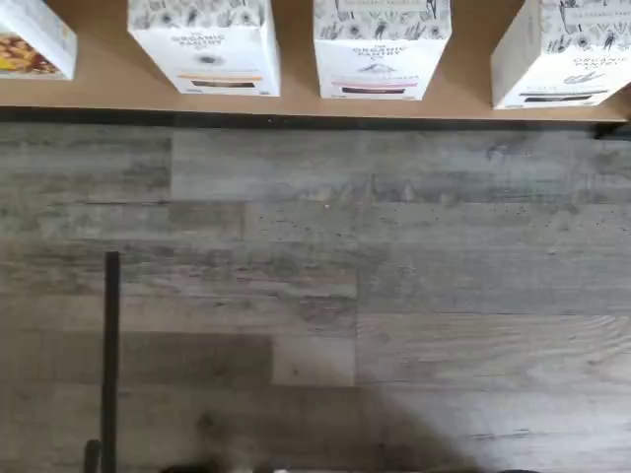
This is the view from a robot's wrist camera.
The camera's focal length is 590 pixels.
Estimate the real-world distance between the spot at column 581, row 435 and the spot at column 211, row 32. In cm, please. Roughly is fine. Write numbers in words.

sixty-three centimetres

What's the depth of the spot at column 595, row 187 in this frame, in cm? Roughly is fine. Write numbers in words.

seventy-seven centimetres

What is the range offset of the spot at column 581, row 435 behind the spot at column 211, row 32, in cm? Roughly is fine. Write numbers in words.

twenty centimetres

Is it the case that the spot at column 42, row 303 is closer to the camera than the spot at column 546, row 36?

no

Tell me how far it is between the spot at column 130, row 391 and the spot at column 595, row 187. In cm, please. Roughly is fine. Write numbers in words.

sixty-five centimetres

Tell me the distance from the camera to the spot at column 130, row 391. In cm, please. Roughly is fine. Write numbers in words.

seventy-seven centimetres

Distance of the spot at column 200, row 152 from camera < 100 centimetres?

yes

